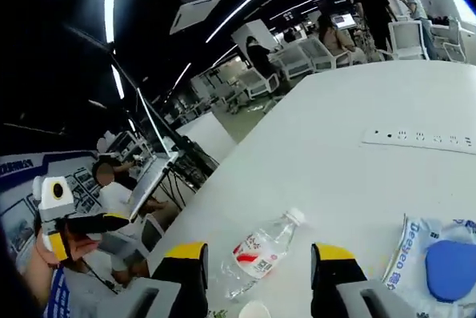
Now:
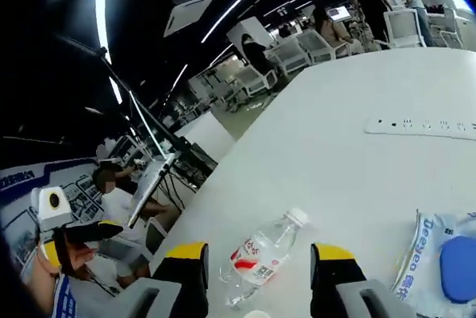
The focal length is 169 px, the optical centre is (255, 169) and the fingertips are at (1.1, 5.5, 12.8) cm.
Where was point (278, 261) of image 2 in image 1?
[277, 256]
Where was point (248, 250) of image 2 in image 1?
[250, 245]
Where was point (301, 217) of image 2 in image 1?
[298, 216]
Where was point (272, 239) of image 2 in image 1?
[272, 235]
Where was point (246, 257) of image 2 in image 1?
[248, 251]
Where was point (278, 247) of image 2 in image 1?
[278, 243]
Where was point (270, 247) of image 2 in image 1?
[270, 243]
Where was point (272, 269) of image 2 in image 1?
[271, 263]
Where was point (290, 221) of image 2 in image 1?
[289, 221]
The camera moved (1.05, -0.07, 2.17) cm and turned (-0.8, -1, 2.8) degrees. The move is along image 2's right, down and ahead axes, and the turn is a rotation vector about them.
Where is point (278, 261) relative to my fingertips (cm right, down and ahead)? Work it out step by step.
In image 1: (277, 256)
Lens distortion: too large to triangulate
Depth by eye ≈ 19.1 cm
Right of the camera ≈ 2.9 cm
Down from the camera ≈ 11.8 cm
Offset = (right, down, depth) − fingertips = (2.9, 11.8, 19.1) − (1.1, 5.5, 12.8) = (1.8, 6.3, 6.3) cm
Between the fingers? no
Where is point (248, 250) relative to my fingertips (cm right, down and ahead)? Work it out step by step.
In image 1: (250, 245)
Lens distortion: small
Corrected for the turn = (250, 245) rotated by (0.8, 1, -2.8) degrees = (257, 242)
Disparity in x = 257 − 248 = 9 px, too small to triangulate
Depth by eye ≈ 19.6 cm
Right of the camera ≈ -0.9 cm
Down from the camera ≈ 10.2 cm
Offset = (right, down, depth) − fingertips = (-0.9, 10.2, 19.6) − (1.1, 5.5, 12.8) = (-2.0, 4.7, 6.8) cm
Between the fingers? no
